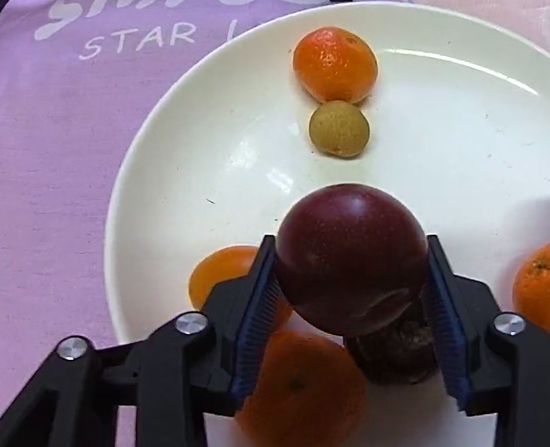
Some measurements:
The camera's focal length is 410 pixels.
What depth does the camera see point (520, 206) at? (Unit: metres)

0.169 m

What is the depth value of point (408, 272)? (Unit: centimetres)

9.6 cm

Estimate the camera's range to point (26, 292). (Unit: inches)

7.1 in

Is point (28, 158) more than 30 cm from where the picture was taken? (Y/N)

N

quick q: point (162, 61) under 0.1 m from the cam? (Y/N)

N

